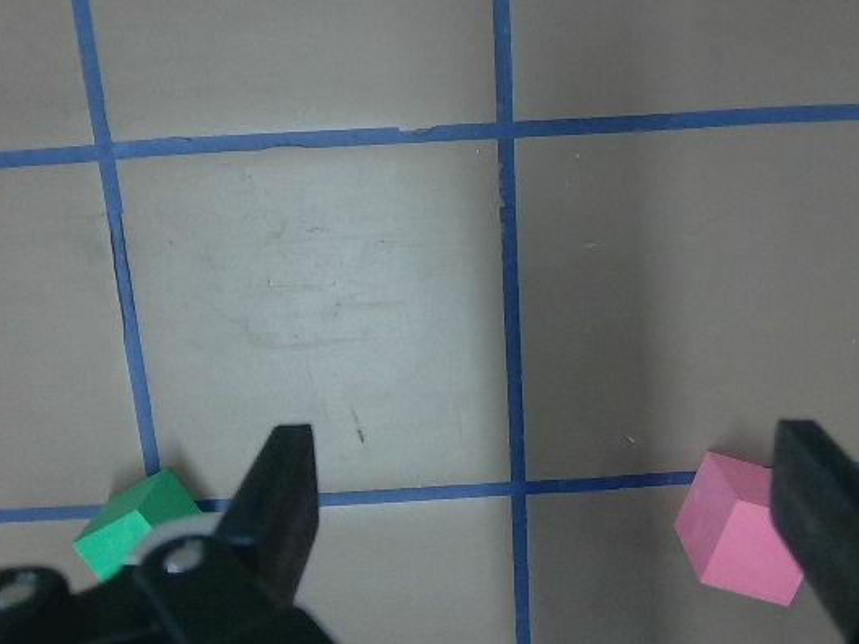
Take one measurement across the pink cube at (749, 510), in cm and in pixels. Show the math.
True size ≈ 8.3 cm
Opposite edges: (727, 591), (763, 465)
Apparent size = √((763 − 727)² + (591 − 465)²) = 131 px
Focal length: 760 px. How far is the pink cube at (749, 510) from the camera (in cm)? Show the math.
Depth = focal length × true size ÷ apparent size = 760 × 8.3 ÷ 131 = 48.2 cm
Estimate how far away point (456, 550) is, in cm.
52.0
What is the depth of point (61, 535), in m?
0.509
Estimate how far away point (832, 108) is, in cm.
45.9
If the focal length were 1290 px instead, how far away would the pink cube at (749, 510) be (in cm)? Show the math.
Depth = focal length × true size ÷ apparent size = 1290 × 8.3 ÷ 131 = 81.7 cm
